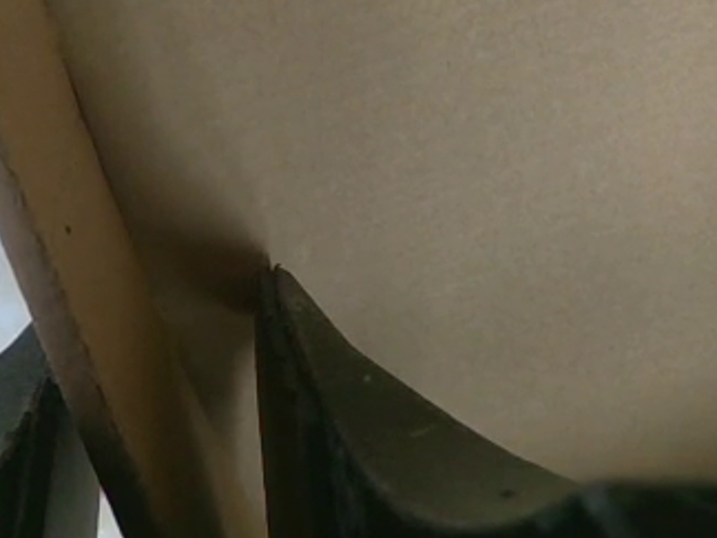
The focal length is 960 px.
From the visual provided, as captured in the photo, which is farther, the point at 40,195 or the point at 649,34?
the point at 649,34

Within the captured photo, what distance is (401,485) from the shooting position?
0.074m

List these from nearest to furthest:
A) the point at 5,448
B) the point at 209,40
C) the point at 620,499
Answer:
1. the point at 620,499
2. the point at 5,448
3. the point at 209,40

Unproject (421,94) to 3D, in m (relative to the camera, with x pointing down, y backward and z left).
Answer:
(-0.026, -0.146, -0.009)

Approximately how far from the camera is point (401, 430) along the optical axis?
0.289 feet

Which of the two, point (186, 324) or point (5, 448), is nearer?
point (5, 448)

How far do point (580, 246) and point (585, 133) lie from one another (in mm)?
19

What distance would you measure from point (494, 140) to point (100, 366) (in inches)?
3.08

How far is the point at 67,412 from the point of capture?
0.307ft

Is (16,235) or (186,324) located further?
(186,324)

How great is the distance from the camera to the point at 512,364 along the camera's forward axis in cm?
16.7

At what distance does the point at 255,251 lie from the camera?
0.149 metres

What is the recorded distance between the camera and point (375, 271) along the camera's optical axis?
155 mm

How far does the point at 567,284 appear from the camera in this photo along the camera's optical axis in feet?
0.536

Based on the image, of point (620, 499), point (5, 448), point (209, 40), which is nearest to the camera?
point (620, 499)

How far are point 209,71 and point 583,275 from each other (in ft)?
0.227

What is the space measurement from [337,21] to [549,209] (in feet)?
0.151

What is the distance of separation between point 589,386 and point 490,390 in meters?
0.017

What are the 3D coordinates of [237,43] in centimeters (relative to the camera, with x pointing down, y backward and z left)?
(-3.3, -13.7, 1.8)

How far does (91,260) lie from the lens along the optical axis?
4.25 inches

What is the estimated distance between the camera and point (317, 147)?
14.5cm

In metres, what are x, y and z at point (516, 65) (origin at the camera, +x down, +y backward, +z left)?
(-0.031, -0.148, -0.023)

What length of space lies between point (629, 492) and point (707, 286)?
5.56 inches
